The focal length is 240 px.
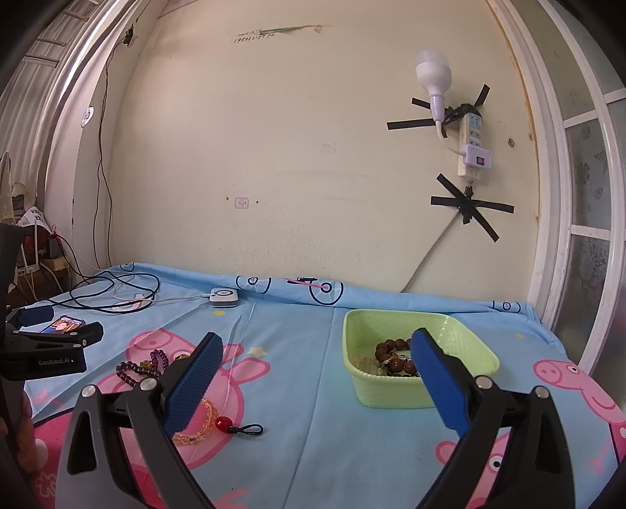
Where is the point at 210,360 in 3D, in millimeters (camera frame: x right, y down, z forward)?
(-46, 40, 93)

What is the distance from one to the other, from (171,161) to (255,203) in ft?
0.954

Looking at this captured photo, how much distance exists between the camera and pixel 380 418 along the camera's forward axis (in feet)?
0.636

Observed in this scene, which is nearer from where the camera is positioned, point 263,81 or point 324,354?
point 324,354

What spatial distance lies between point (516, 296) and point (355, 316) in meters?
0.472

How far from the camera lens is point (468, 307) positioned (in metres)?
0.438

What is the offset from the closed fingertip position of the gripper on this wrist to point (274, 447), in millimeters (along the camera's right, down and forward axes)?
(-34, 110, 27)

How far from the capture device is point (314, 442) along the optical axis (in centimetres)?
16.5

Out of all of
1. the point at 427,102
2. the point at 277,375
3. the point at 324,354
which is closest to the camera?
the point at 277,375

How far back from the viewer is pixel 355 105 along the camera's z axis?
434mm

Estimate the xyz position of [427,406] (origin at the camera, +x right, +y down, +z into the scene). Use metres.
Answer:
(0.116, 0.142, 0.199)

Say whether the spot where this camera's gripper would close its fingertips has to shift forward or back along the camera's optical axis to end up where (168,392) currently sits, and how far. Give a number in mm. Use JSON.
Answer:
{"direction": "back", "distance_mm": 68}

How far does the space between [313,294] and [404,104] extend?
1.526 feet

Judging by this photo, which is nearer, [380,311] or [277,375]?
[277,375]

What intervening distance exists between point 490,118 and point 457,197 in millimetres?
249

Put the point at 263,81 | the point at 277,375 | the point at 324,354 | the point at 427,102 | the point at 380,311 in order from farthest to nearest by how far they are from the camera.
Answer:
the point at 263,81 > the point at 427,102 > the point at 380,311 > the point at 324,354 > the point at 277,375

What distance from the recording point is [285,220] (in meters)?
0.508

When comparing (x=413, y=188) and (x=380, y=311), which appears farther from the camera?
(x=413, y=188)

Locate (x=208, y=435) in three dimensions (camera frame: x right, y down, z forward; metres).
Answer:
(-0.092, 0.144, 0.156)

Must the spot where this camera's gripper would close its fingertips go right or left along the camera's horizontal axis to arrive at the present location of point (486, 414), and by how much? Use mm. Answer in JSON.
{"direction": "right", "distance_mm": 49}

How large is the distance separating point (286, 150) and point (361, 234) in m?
0.245

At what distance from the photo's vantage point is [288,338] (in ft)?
1.137

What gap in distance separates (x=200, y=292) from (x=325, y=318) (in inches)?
11.28

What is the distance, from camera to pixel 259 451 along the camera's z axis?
0.150 metres

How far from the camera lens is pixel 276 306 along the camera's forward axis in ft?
1.538

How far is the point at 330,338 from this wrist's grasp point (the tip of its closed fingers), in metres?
0.240

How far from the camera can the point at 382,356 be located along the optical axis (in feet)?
0.912
